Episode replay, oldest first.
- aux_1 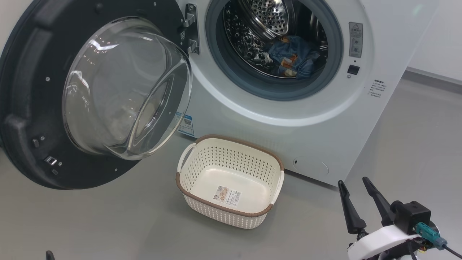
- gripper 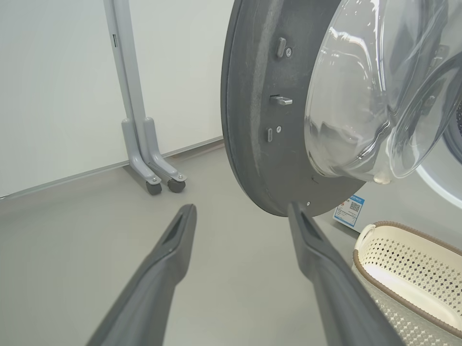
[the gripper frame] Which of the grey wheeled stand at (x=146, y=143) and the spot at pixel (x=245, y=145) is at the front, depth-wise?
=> Going with the spot at pixel (x=245, y=145).
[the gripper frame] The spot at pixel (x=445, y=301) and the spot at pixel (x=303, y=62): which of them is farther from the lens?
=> That would be the spot at pixel (x=445, y=301).
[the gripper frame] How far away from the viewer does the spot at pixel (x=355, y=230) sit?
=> Around 70.0 cm.
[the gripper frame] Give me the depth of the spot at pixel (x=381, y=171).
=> I'd say 29.3 cm.
